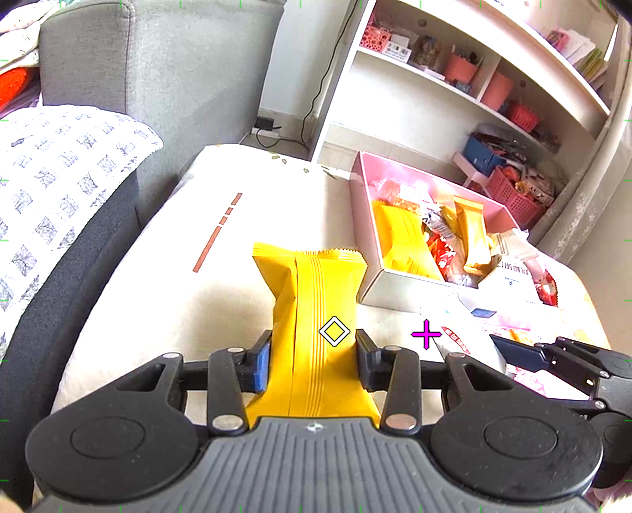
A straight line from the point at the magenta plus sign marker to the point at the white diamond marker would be 0.141m long.
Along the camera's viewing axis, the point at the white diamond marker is 0.130m out.
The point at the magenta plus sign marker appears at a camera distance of 0.236m.
